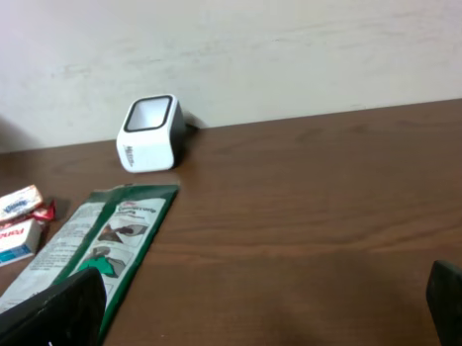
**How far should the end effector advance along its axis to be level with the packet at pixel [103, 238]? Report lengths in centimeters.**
22.6 centimeters

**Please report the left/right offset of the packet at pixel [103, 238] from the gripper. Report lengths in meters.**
0.179 meters left

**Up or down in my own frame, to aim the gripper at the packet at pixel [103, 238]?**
down

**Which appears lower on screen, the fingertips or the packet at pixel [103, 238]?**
the fingertips

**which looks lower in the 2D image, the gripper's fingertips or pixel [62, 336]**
pixel [62, 336]

